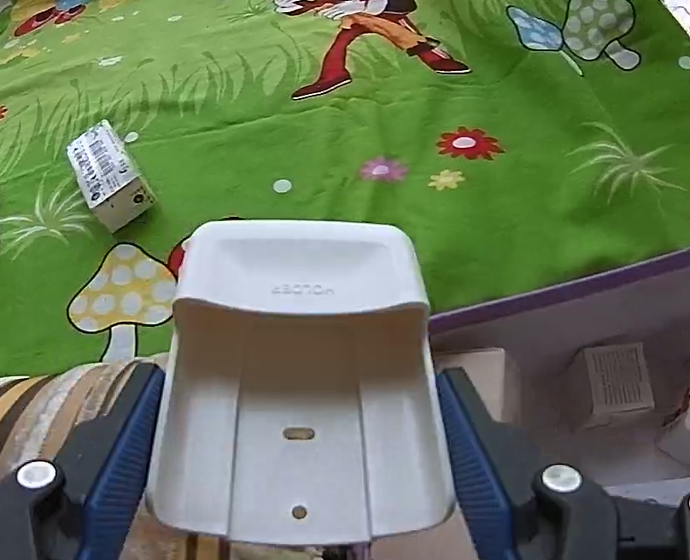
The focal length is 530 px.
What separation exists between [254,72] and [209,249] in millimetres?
259

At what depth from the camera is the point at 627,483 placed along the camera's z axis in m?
0.263

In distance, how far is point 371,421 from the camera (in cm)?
11.7

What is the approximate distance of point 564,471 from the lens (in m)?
0.080

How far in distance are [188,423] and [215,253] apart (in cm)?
4.3

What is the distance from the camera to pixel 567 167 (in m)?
0.261

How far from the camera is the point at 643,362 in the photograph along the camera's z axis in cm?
26.5

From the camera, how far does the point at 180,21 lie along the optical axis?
0.409 meters

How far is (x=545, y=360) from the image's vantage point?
278mm

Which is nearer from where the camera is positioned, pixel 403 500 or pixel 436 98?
pixel 403 500

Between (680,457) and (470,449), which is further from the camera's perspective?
(680,457)

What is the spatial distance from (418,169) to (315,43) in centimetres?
15.3

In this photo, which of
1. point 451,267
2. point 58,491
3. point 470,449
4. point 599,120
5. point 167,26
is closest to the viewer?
point 58,491

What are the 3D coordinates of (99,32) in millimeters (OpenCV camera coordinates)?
(-237, -240, 431)

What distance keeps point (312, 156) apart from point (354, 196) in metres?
0.041

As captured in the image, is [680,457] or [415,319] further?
[680,457]

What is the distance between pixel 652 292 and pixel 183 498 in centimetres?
23.4

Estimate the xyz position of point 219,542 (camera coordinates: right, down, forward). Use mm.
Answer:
(-34, 76, 134)

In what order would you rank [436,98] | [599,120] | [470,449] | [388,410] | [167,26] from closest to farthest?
[470,449] < [388,410] < [599,120] < [436,98] < [167,26]

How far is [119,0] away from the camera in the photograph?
1.506 feet

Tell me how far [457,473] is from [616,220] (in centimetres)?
19.1

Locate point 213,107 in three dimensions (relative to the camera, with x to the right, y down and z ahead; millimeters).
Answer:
(-86, -114, 326)

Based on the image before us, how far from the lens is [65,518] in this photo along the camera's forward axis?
0.224 feet
